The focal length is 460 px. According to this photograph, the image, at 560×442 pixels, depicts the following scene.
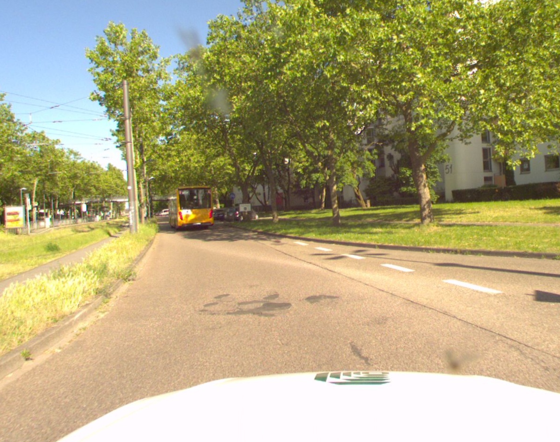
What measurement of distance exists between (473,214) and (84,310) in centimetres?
2252

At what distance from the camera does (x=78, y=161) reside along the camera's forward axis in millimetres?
68389

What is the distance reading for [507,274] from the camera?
27.4ft

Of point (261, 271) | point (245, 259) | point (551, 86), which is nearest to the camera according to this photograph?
point (261, 271)

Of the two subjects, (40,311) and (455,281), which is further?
(455,281)

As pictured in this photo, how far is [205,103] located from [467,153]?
25.1 m

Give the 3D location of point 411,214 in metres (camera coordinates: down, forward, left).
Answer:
(-0.46, 29.23, -8.81)

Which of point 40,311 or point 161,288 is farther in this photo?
point 161,288

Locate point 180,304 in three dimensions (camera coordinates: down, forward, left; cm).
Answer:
(133, 784, 155)

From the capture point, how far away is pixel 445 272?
29.3 ft

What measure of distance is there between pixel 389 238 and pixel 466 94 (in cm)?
561

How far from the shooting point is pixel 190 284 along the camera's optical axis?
984cm

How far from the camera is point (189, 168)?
66041mm

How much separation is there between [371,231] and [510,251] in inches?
331

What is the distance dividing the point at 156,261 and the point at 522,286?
1091 centimetres

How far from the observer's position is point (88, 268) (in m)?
10.3

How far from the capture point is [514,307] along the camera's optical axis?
18.9 feet

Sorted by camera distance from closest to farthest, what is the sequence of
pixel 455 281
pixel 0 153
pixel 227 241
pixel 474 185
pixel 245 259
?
pixel 455 281 < pixel 245 259 < pixel 227 241 < pixel 474 185 < pixel 0 153

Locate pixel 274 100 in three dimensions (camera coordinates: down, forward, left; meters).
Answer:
(-5.37, 20.52, 0.12)

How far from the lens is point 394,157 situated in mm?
56768

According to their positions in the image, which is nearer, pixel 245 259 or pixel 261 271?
pixel 261 271

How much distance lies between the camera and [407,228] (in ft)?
64.7

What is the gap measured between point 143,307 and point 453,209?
2540cm
